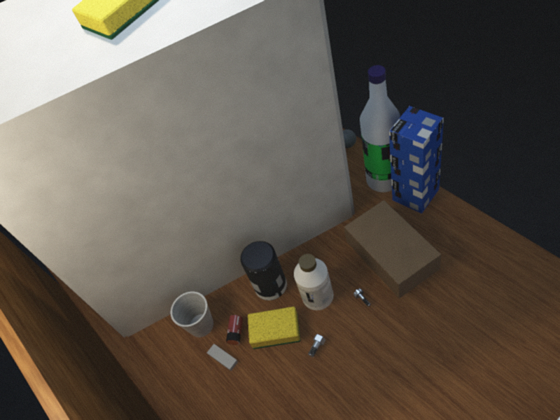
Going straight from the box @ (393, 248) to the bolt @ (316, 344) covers 227 millimeters.
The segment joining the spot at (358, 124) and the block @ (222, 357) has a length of 1700 millimeters.
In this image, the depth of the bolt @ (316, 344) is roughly 977 millimeters.
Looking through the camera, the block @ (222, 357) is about 1003 millimeters away.
